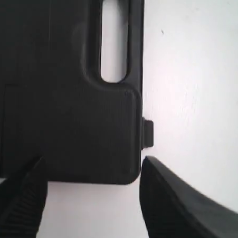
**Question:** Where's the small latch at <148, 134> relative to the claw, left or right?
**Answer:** Right

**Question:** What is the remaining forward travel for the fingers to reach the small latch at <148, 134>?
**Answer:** 12.6 centimetres

